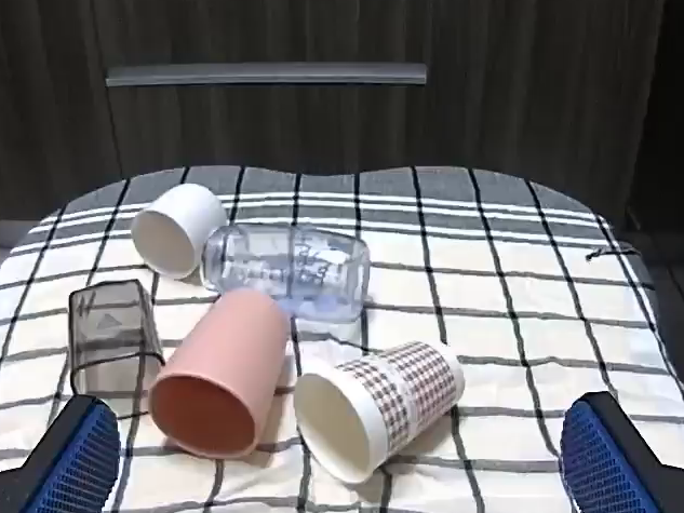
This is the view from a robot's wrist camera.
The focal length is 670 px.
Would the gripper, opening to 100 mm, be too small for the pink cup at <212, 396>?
No.
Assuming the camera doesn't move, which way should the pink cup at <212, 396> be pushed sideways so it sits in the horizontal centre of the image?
right
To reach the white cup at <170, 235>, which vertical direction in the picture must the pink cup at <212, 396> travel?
up
